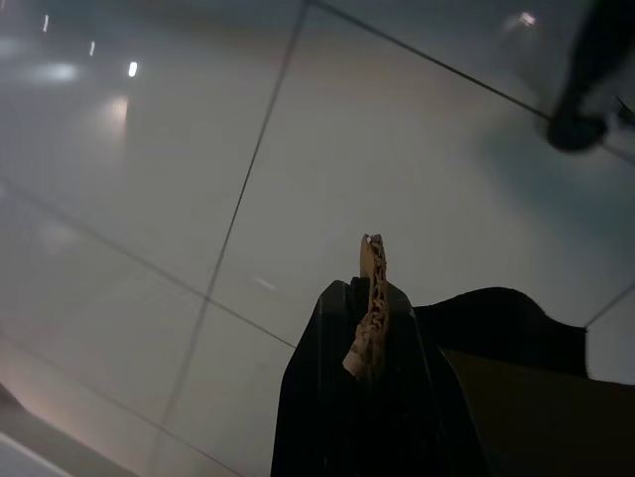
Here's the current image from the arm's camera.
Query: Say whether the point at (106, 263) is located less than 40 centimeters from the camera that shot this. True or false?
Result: False
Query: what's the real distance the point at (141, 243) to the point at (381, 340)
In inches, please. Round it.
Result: 33 inches
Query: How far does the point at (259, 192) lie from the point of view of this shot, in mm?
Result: 669 millimeters
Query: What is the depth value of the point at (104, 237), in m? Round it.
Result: 0.84 meters
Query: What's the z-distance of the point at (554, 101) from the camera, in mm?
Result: 492 millimeters
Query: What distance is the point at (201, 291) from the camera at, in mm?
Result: 815 millimeters
